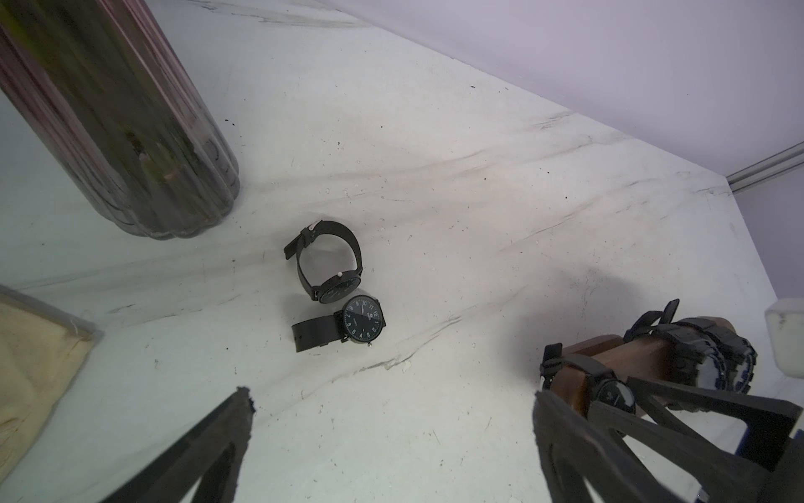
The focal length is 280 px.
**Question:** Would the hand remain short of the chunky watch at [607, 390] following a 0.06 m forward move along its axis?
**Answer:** Yes.

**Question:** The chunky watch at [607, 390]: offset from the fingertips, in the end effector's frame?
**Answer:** It's 0.161 m to the right, 0.098 m down and 0.083 m forward in the gripper's frame.

